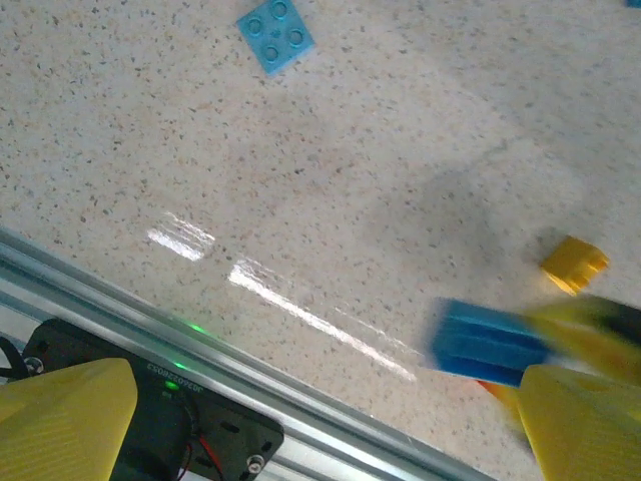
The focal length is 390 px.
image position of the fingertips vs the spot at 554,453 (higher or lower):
higher
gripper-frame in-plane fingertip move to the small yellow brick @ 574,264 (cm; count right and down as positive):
[17.1, 6.3]
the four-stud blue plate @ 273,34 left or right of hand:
left
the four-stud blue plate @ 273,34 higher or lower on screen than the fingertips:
higher
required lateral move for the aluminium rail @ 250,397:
left
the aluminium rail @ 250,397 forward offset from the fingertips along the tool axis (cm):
14.9
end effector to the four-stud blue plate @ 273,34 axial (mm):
172
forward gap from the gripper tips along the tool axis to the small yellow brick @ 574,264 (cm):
16.6
